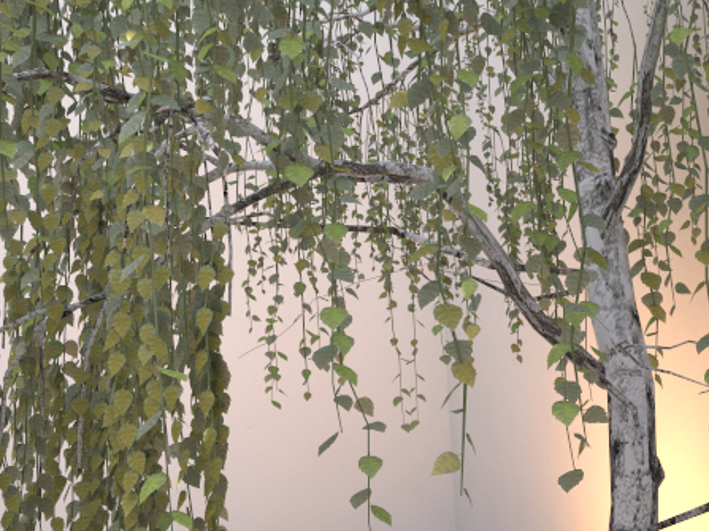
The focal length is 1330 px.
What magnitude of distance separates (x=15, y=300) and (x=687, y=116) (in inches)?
62.5

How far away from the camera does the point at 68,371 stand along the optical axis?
1.78 m

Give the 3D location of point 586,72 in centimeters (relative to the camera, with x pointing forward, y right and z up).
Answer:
(157, 26, 23)

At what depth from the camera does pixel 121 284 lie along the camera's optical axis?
4.70ft

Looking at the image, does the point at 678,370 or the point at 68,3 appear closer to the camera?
the point at 68,3

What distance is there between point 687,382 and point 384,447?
5.54 ft

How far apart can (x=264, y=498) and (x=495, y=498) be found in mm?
743

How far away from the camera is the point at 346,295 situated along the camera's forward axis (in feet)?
15.0

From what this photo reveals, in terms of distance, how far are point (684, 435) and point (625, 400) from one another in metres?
1.10

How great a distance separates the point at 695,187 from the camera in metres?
2.81

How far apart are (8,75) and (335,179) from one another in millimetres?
380

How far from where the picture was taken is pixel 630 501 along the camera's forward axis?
2.18m

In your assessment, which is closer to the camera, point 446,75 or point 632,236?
point 446,75

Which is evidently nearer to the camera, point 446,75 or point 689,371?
point 446,75

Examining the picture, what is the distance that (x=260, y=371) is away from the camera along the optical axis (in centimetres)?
447

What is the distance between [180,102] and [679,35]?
2.14 feet

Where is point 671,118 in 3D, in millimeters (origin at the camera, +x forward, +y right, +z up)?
(1424, 333, 162)

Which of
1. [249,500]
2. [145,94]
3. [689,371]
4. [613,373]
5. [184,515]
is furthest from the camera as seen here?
[249,500]

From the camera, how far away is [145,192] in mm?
1439

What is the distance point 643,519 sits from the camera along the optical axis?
7.13ft

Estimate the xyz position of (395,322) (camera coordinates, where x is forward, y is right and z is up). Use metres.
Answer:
(4.60, 0.14, -0.19)

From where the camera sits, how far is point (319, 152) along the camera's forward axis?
69.4 inches

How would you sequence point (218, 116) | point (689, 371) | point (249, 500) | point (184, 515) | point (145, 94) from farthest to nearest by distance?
1. point (249, 500)
2. point (689, 371)
3. point (145, 94)
4. point (218, 116)
5. point (184, 515)
